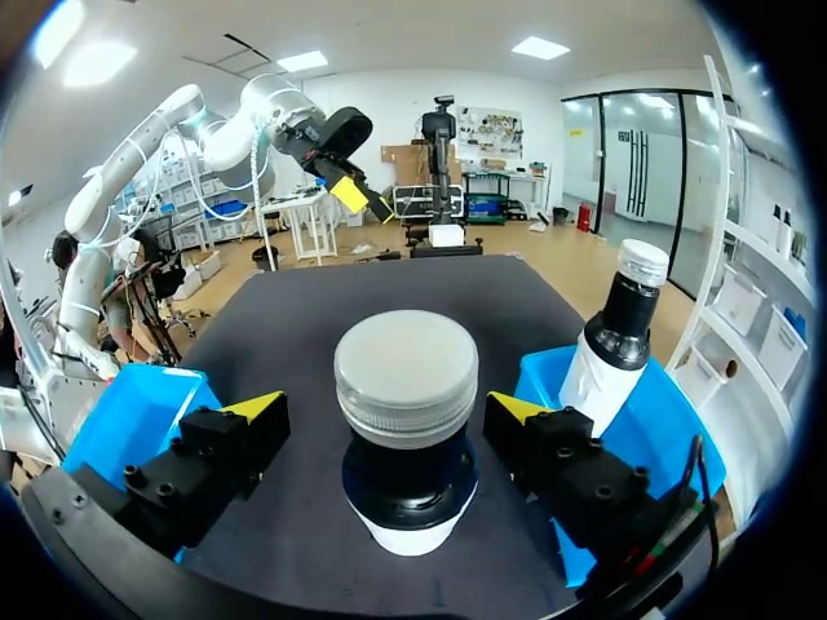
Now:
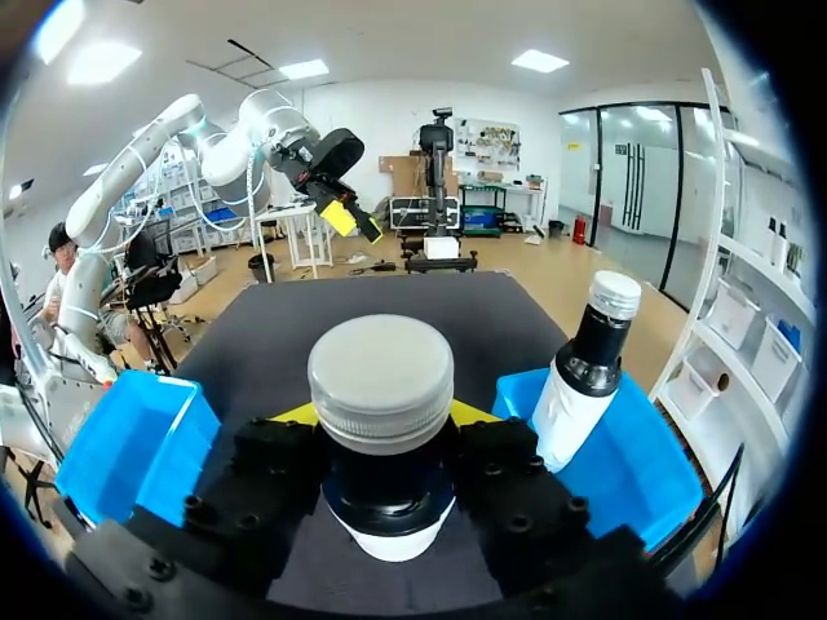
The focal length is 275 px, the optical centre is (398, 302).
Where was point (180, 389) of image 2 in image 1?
[184, 380]
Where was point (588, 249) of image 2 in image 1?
[593, 236]
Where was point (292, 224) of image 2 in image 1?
[295, 215]
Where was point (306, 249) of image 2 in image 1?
[310, 241]
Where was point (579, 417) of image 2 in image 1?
[610, 393]
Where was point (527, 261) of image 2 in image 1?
[533, 248]
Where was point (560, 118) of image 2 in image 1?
[562, 105]
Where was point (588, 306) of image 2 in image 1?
[618, 274]
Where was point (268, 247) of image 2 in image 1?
[271, 239]
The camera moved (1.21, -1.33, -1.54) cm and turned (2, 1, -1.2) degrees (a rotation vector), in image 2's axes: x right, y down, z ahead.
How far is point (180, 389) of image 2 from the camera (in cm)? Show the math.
Same point in image 1: (184, 380)
Lens distortion: too large to triangulate
Depth ≈ 23.3 cm
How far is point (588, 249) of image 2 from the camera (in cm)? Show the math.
Same point in image 1: (593, 236)
Lens distortion: too large to triangulate
Depth ≈ 324.0 cm
